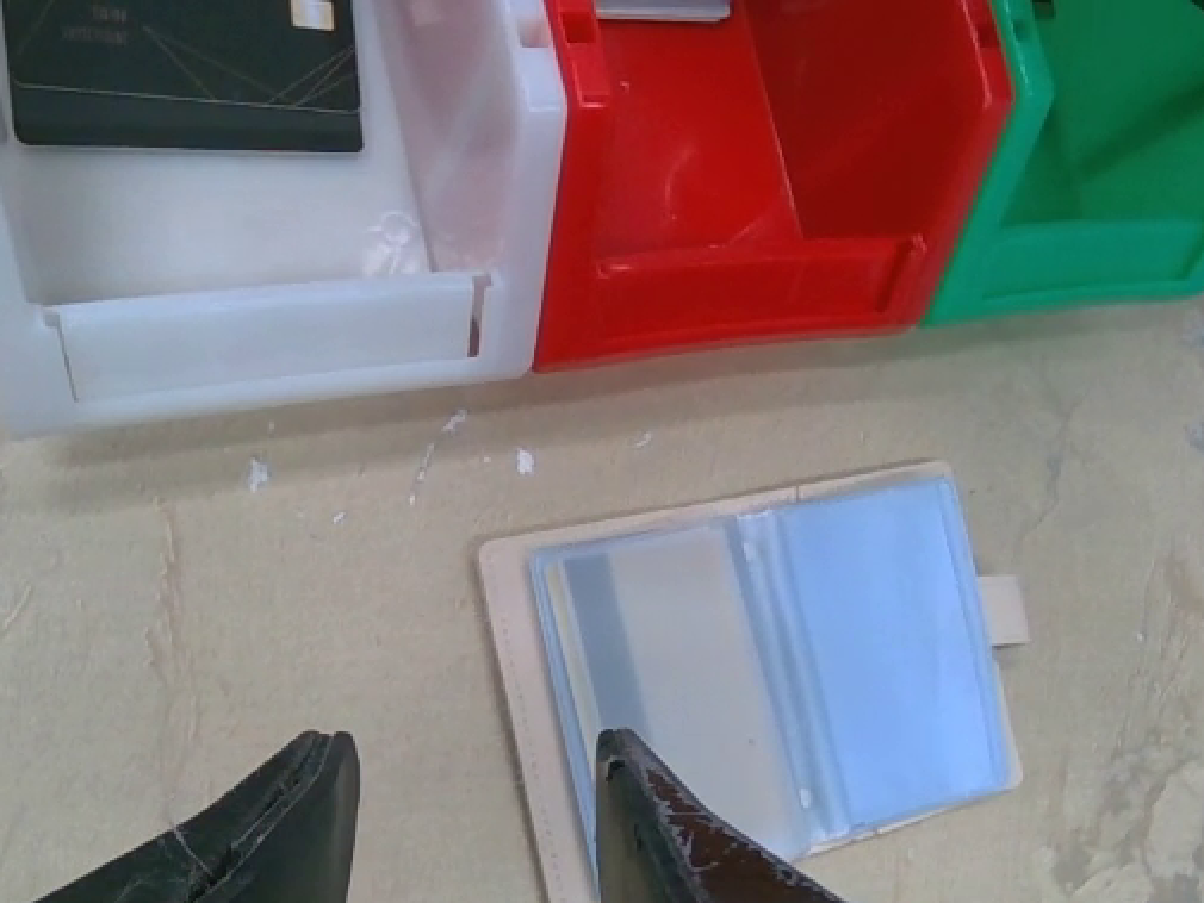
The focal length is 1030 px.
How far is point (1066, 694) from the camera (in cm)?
33.1
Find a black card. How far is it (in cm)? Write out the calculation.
Location: (141, 72)
Edge pixels: (10, 76), (356, 76)
Size in the image = 356 − 10 = 346 px
Physical size ≈ 8.5 cm
Distance from the camera = focal length × physical size / size in the image = 1030 × 8.5 / 346 = 25.3 cm
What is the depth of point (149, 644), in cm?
24.3
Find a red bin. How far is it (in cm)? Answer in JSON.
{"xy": [787, 129], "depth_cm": 31.3}
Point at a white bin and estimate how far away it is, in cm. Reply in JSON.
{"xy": [387, 284], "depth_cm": 22.6}
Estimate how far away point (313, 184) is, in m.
0.27
